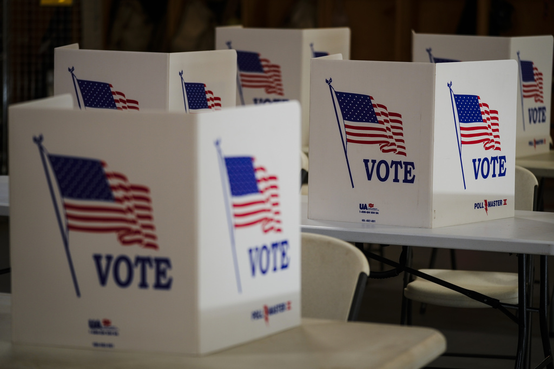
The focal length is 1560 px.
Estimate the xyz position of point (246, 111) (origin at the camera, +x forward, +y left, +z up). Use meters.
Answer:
(2.24, 0.04, 0.11)

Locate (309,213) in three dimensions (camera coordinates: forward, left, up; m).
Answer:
(4.31, -0.09, -0.08)

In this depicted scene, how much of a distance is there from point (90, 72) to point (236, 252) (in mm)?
2609

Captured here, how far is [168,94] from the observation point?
4.74m

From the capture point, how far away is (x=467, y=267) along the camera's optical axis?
26.3 ft

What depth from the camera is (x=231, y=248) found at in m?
2.27

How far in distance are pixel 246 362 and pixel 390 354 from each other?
21 centimetres

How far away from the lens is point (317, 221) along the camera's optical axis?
13.9 ft

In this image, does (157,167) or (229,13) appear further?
(229,13)

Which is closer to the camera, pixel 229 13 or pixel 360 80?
pixel 360 80

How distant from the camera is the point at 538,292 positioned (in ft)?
24.0

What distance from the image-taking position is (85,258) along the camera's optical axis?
2.28 m

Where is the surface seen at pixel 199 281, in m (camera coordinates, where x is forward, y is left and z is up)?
(2.19, 0.11, -0.14)

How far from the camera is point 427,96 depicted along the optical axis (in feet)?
12.7

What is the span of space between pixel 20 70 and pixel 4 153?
6.24 feet

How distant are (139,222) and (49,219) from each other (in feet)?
0.51

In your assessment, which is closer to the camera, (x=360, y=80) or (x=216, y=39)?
(x=360, y=80)

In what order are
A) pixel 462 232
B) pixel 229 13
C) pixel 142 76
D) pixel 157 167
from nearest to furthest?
pixel 157 167 < pixel 462 232 < pixel 142 76 < pixel 229 13

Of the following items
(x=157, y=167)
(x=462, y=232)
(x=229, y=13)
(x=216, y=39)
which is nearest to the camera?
(x=157, y=167)

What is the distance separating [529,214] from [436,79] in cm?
81

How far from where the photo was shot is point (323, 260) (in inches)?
118

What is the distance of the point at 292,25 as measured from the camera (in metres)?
12.3

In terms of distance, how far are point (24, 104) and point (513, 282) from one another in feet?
9.75
